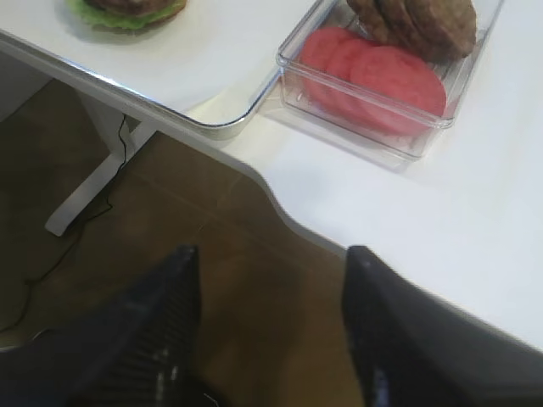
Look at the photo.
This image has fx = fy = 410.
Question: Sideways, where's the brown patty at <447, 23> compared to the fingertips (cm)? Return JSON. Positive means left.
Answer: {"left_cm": -13.5}

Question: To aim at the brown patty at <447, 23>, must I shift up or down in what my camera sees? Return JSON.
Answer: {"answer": "up"}

